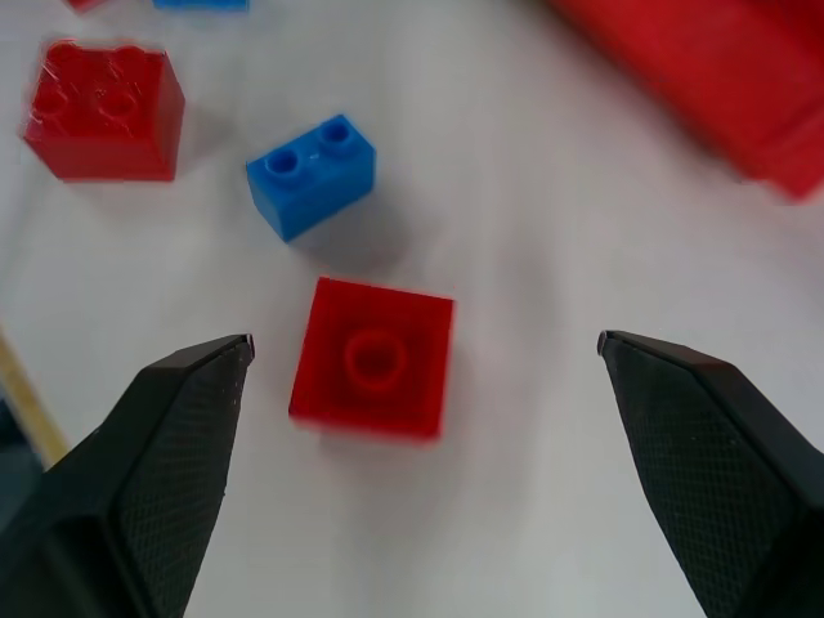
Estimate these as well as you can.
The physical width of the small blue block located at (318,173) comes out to 24 mm.
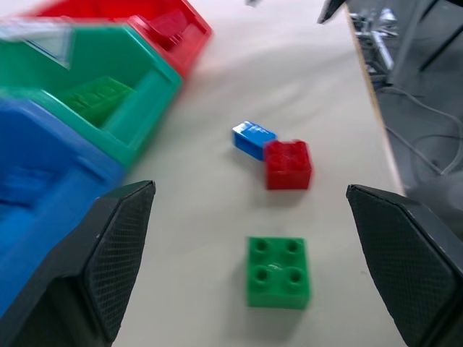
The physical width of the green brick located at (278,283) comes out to 30 mm.
